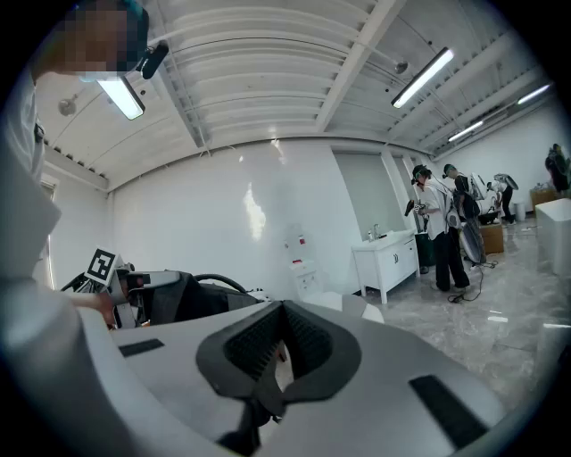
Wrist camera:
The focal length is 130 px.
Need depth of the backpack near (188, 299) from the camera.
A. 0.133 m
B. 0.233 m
B
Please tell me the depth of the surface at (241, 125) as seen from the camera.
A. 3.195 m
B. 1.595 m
B
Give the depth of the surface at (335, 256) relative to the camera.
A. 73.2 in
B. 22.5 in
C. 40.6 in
A
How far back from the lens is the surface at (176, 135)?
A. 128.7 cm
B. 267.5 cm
A
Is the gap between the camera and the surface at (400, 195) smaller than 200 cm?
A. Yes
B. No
B
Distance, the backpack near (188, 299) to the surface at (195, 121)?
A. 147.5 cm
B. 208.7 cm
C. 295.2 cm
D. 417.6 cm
B
